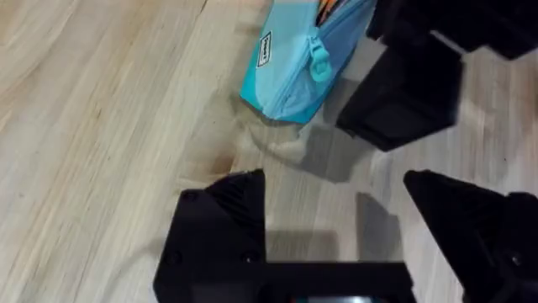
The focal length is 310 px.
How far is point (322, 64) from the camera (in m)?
0.253
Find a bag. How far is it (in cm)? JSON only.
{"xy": [294, 67], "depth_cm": 25.3}
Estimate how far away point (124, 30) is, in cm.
34.5
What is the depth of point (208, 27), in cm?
35.2
